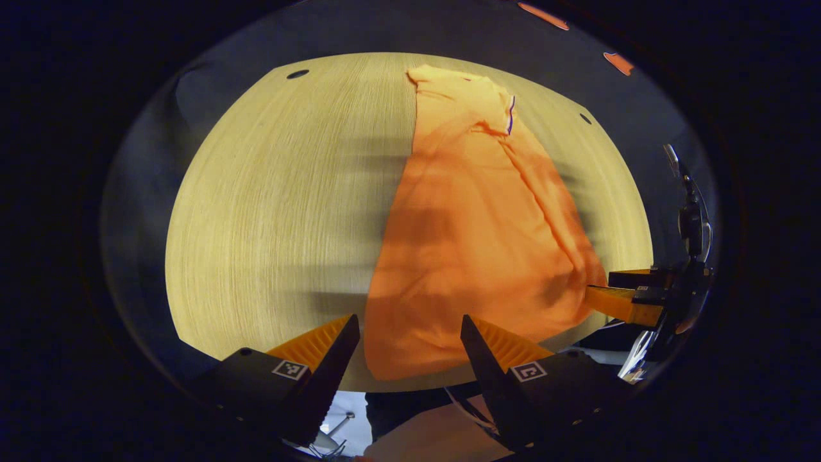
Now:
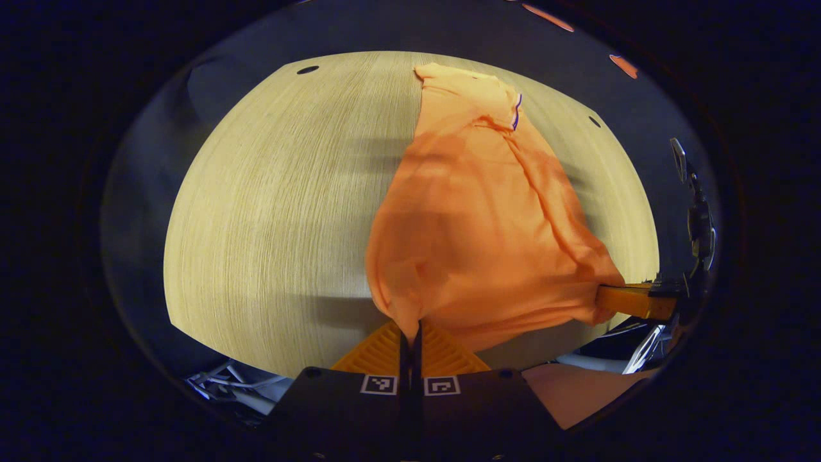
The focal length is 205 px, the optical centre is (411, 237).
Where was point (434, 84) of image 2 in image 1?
[428, 88]
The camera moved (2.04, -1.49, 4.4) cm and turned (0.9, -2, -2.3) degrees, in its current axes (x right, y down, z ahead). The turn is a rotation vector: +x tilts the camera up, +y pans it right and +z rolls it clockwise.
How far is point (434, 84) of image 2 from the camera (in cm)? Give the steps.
Match in image 1: (428, 88)
Lens distortion: too large to triangulate
Depth by eye ≈ 23.6 cm
